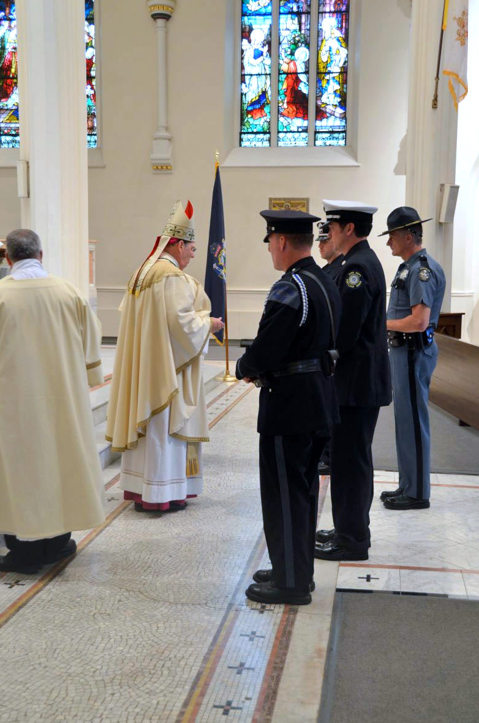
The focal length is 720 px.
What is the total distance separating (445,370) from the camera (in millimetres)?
6778

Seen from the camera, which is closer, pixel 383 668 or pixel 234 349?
pixel 383 668

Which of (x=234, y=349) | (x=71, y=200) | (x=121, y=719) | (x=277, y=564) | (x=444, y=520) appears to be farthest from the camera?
(x=234, y=349)

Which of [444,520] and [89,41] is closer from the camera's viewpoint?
[444,520]

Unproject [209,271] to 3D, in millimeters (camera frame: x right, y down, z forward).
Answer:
(-352, -1046, 8381)

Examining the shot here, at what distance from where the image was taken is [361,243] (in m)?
3.51

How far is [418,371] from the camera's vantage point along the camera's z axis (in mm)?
4290

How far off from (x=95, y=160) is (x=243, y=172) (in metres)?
2.58

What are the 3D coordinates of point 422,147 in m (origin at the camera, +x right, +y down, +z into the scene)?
(2.17, -2.52, 8.52)

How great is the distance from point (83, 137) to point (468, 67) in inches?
307

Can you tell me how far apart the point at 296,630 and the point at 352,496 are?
82cm

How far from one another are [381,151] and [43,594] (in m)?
10.3

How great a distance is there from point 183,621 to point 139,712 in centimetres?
65

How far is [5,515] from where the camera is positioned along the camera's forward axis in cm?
323

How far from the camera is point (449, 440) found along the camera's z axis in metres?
6.07

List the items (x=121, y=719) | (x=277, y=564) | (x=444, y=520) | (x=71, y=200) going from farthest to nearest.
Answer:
(x=71, y=200) > (x=444, y=520) > (x=277, y=564) > (x=121, y=719)

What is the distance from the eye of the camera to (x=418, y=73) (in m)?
8.47

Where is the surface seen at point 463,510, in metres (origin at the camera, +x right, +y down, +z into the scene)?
(1.34, 0.89, 4.32)

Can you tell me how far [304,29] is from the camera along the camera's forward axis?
40.3 feet

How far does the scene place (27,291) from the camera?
3232mm

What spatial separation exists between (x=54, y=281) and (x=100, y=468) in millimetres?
910

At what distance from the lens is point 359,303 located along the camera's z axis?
11.0ft
